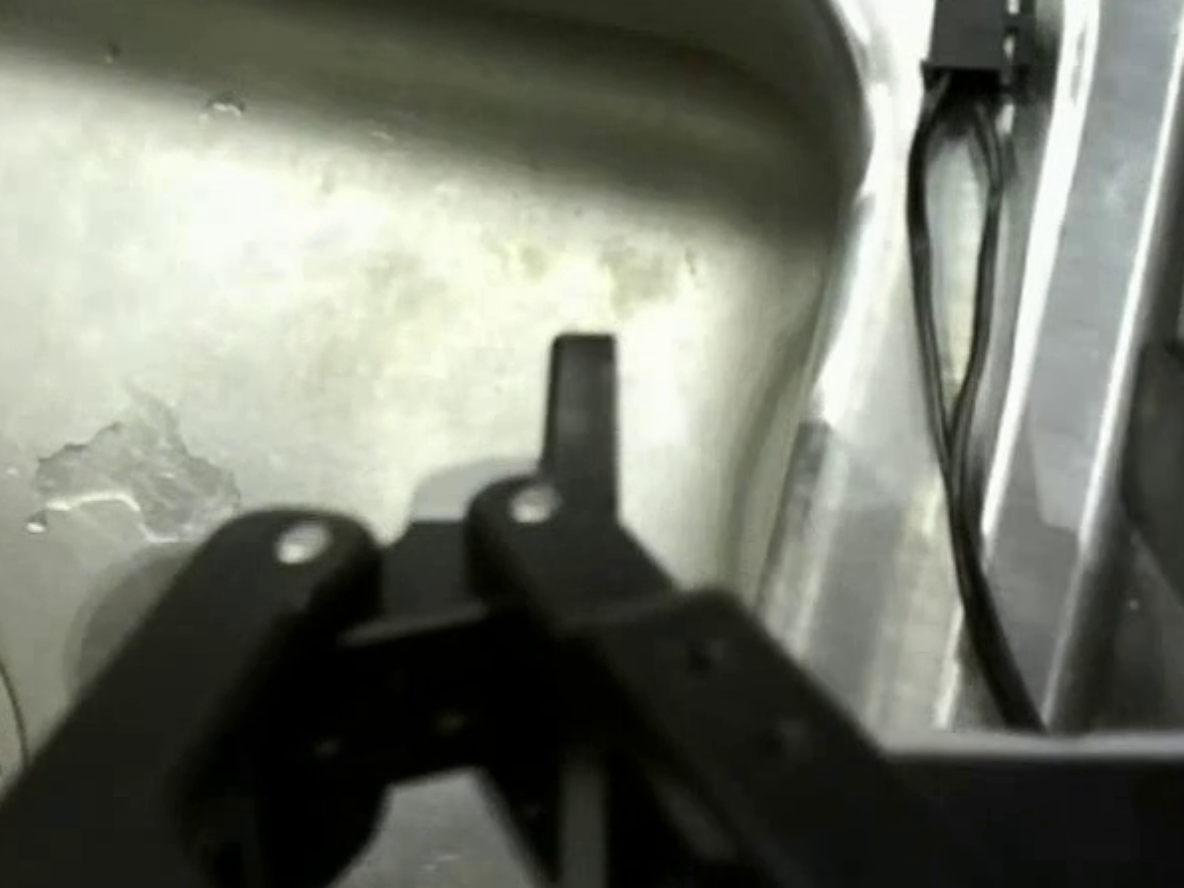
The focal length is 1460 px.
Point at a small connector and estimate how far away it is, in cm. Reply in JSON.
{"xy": [988, 40], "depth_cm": 21.4}
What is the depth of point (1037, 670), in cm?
20.6
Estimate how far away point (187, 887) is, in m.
0.082
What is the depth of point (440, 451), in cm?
36.4
